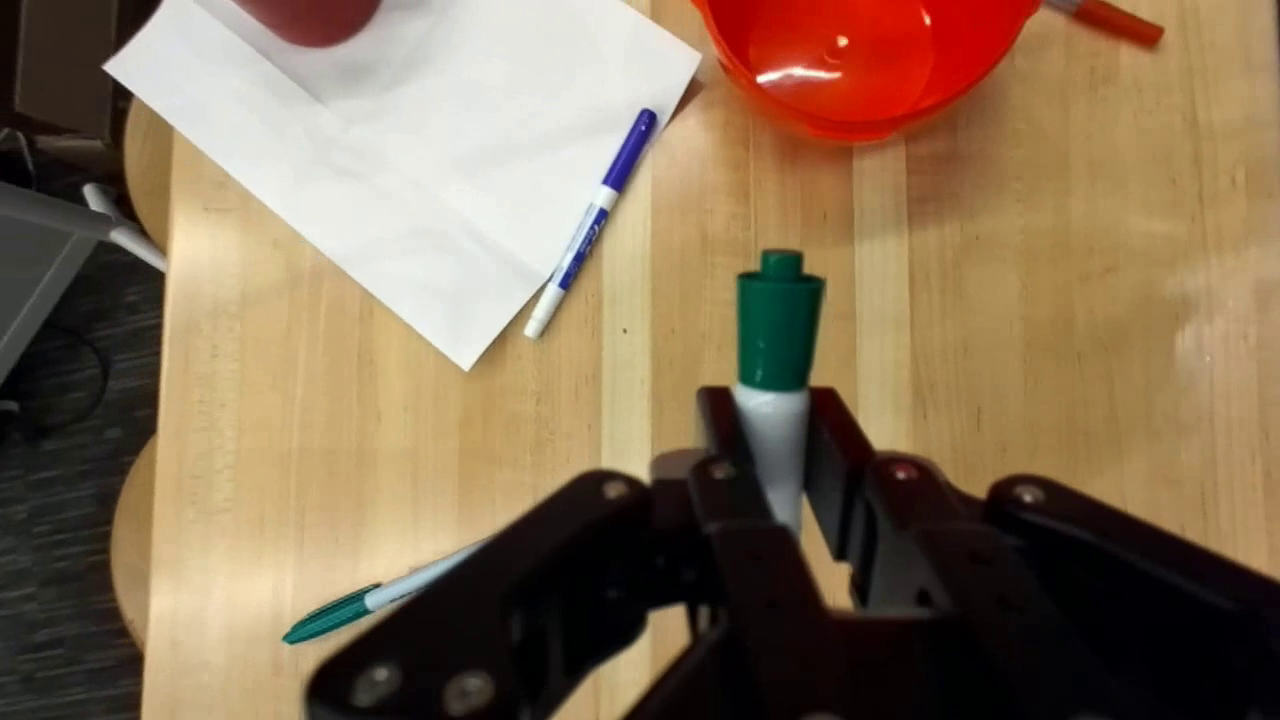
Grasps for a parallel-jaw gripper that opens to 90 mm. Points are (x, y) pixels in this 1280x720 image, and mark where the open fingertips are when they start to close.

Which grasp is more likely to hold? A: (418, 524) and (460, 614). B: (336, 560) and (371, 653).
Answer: B

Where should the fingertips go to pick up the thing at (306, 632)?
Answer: [[345, 571], [373, 635]]

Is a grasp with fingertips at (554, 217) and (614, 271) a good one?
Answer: Yes

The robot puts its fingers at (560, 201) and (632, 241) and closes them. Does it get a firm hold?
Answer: Yes

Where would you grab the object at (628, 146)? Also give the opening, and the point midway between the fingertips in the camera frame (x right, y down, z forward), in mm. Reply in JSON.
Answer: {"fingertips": [[568, 212], [619, 237]], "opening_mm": 32, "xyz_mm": [-25, -74, 398]}

